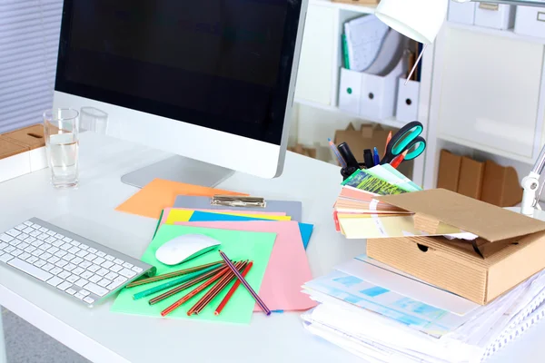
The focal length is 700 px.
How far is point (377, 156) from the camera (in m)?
1.232
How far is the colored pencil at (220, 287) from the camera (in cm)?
102.7
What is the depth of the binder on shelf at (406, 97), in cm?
244.9
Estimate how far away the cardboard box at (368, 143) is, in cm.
275.2
